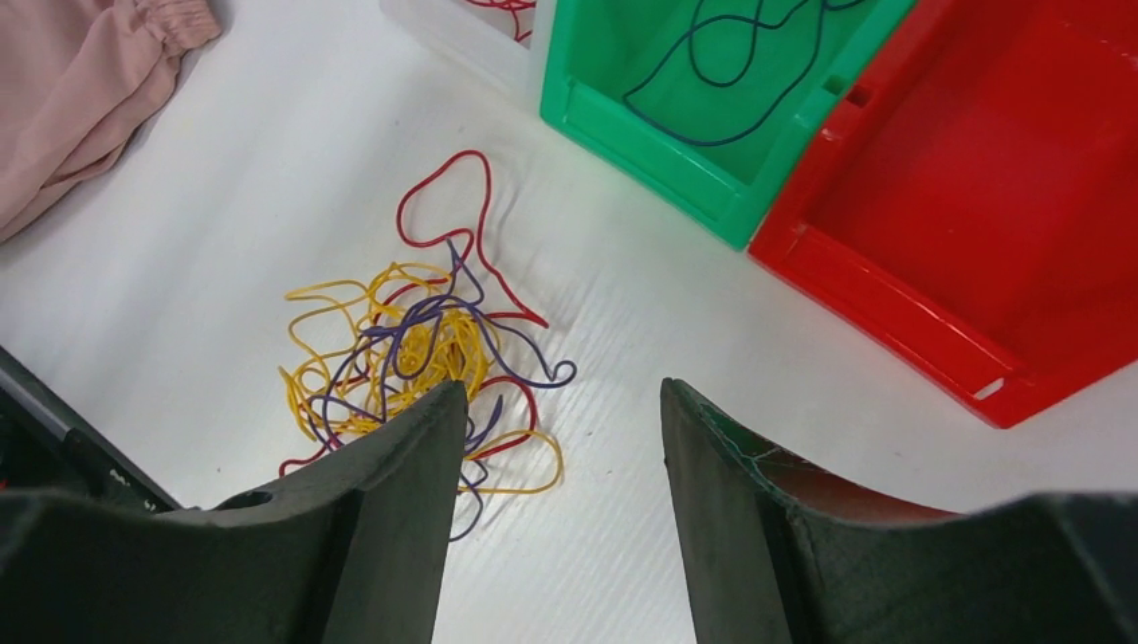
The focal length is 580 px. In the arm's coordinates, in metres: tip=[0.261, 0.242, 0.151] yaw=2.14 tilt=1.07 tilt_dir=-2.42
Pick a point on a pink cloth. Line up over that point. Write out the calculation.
Pink cloth: pixel (93, 52)
Going straight down, the gripper lands at: (641, 403)
Offset right in the image ≈ -0.338 m
Offset up in the image ≈ 0.221 m
Image right, in the arm's axes = (cos(yaw), sin(yaw)) = (cos(2.14), sin(2.14)) = (-0.539, 0.842)
Image up, in the arm's axes = (-sin(yaw), cos(yaw)) = (-0.842, -0.539)
Move = offset right × image right + offset up × image up = -0.338 × (-0.539, 0.842) + 0.221 × (-0.842, -0.539) = (-0.004, -0.404) m
Target = tip + move = (0.261, 0.242) + (-0.004, -0.404) = (0.257, -0.162) m
Distance to move = √((-0.004)² + (-0.404)²) = 0.404 m
Already lined up (within 0.02 m)? 0.404 ≥ 0.02, so no
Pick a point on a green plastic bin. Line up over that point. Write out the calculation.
Green plastic bin: pixel (613, 34)
Going straight down, the gripper lands at: (641, 403)
Offset right in the image ≈ -0.003 m
Offset up in the image ≈ 0.170 m
Image right, in the arm's axes = (cos(yaw), sin(yaw)) = (cos(2.14), sin(2.14)) = (-0.539, 0.842)
Image up, in the arm's axes = (-sin(yaw), cos(yaw)) = (-0.842, -0.539)
Move = offset right × image right + offset up × image up = -0.003 × (-0.539, 0.842) + 0.170 × (-0.842, -0.539) = (-0.142, -0.094) m
Target = tip + move = (0.261, 0.242) + (-0.142, -0.094) = (0.119, 0.148) m
Distance to move = √((-0.142)² + (-0.094)²) = 0.170 m
Already lined up (within 0.02 m)? 0.170 ≥ 0.02, so no
